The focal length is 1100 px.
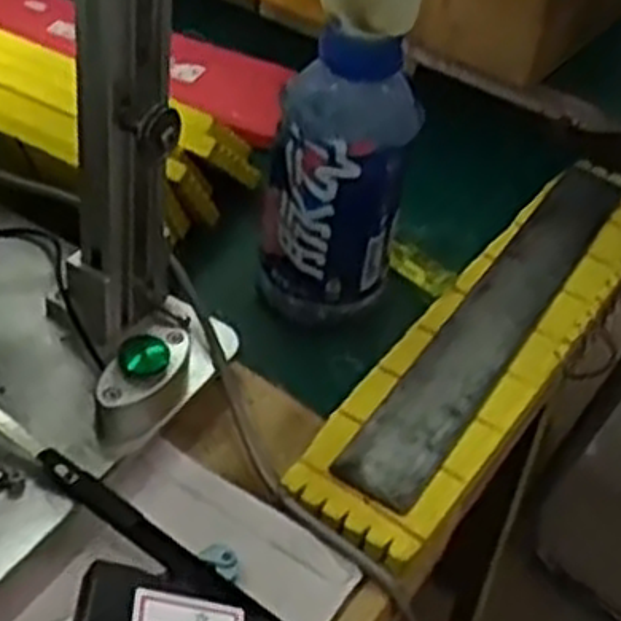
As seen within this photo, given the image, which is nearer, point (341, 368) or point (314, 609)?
point (314, 609)

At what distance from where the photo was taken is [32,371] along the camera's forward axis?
20.19 inches

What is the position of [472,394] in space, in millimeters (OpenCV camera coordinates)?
(80, 41, 545)

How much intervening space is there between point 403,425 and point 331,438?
3.5 centimetres

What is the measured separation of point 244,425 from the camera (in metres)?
0.52

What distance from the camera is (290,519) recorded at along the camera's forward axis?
1.599 feet

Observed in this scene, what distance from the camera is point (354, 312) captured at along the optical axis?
0.59 metres

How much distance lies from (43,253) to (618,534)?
3.219 feet

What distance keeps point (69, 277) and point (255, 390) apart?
108 mm

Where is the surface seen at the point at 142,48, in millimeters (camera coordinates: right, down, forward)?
(-70, -109, 449)

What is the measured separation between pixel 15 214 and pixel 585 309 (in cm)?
31.6

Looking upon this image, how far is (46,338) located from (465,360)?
0.21 m

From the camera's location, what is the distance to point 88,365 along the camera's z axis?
52.4 centimetres

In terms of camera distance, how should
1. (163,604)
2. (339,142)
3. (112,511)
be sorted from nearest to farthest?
1. (163,604)
2. (112,511)
3. (339,142)

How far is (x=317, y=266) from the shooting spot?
556mm

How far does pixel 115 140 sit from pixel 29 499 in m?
0.15

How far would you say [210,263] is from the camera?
63.4 cm

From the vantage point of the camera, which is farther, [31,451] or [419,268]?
[419,268]

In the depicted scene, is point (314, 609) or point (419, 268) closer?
point (314, 609)

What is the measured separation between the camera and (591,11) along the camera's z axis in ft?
2.11

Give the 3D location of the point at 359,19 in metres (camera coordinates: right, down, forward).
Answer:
(0.022, -0.131, 0.490)

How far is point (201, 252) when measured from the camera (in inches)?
25.16

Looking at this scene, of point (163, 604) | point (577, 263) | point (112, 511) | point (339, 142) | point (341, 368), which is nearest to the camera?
point (163, 604)
